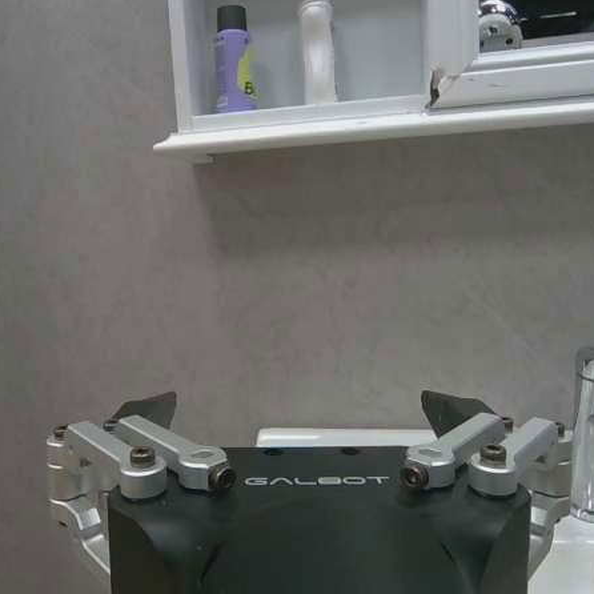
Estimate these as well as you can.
Distance between the white bottle seen at (316,8) and the purple bottle seen at (233,47) please
1) 4 inches
2) 2 inches
3) 6 inches
4) 3 inches
1)
Length of the purple bottle seen at (233,47) (longest side)?
1) 2 inches
2) 5 inches
2)
Along the viewing direction, how far away is the black cap seen at (231,15)?
1) 5 inches
2) 11 inches
3) 23 inches
3)
